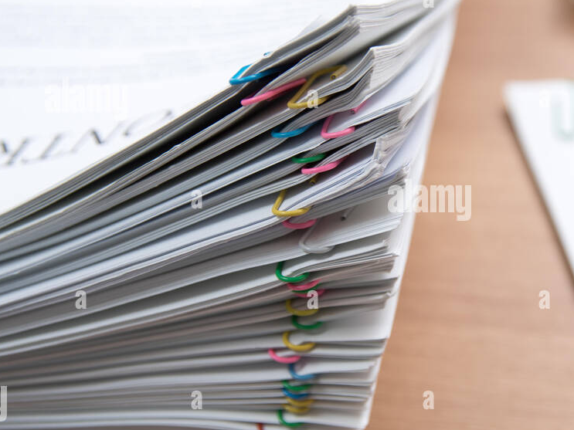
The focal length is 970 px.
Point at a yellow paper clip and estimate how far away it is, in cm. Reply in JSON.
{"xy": [308, 84], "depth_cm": 22.2}
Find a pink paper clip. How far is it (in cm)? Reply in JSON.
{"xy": [273, 93], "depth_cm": 21.8}
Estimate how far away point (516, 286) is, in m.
0.328
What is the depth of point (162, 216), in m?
0.231
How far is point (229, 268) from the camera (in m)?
0.235
